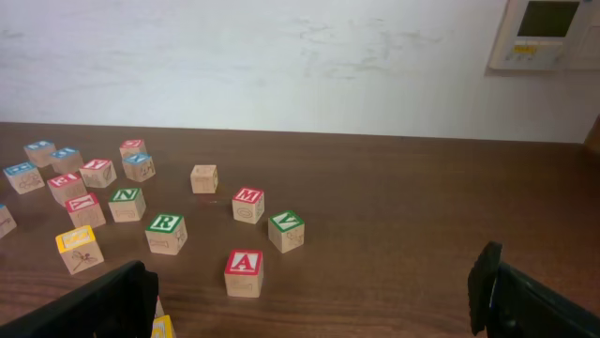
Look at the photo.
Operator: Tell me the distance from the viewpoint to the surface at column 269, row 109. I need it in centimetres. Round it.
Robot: approximately 61 centimetres
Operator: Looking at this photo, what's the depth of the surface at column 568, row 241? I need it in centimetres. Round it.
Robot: approximately 37 centimetres
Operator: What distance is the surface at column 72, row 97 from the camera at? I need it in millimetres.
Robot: approximately 613 millimetres
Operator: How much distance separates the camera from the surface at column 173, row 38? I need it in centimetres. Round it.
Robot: approximately 55 centimetres
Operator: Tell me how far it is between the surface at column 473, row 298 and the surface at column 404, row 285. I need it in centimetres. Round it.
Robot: approximately 23 centimetres
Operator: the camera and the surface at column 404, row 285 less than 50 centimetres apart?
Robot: yes
